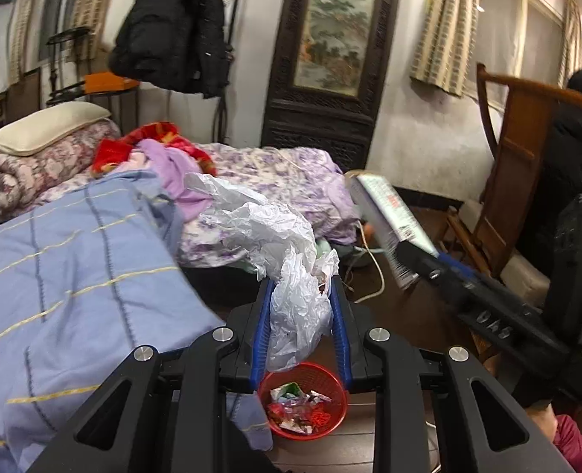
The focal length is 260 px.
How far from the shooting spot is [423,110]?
4.603 feet

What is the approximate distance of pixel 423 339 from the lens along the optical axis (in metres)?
0.879

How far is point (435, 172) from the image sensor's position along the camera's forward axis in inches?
64.80

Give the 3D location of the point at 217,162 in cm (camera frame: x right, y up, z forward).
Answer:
(-32.5, 32.0, 109.9)

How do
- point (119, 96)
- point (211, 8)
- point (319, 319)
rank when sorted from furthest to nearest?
point (119, 96), point (211, 8), point (319, 319)

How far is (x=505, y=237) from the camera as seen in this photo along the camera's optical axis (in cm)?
53.7

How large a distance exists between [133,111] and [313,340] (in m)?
1.928

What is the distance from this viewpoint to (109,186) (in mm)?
522

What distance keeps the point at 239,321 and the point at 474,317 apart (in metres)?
0.109

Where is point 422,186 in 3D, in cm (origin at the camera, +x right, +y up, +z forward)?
(95.4, 35.5, 172.2)

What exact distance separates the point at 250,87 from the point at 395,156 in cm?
104.2

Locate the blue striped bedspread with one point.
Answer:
(58,287)

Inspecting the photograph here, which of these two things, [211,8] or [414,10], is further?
[414,10]

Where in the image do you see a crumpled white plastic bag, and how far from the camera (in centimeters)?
(289, 270), 10.7 centimeters

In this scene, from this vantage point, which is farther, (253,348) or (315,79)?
(315,79)

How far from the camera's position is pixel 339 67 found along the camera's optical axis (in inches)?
44.06

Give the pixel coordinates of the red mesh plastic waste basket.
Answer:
[302, 399]

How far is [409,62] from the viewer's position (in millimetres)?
1228

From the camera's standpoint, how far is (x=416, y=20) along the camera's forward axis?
1052mm

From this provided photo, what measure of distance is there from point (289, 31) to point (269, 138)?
58.9 centimetres
